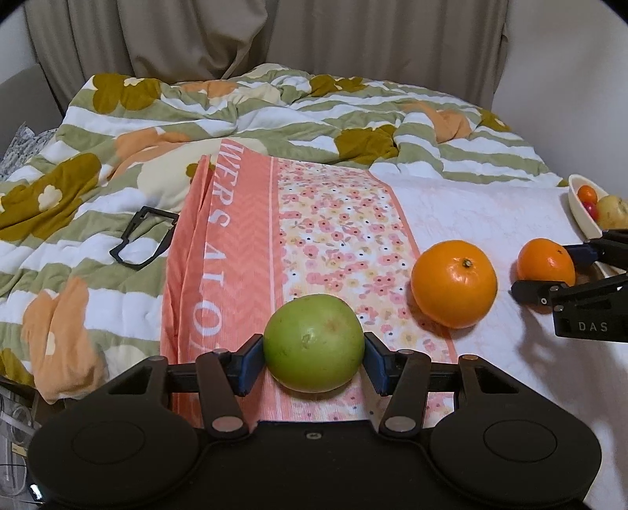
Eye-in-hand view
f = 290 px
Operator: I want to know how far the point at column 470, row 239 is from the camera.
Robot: approximately 24 centimeters
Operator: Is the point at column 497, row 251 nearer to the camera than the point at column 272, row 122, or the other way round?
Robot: the point at column 497, row 251
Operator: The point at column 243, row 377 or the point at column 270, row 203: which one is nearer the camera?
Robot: the point at column 243, row 377
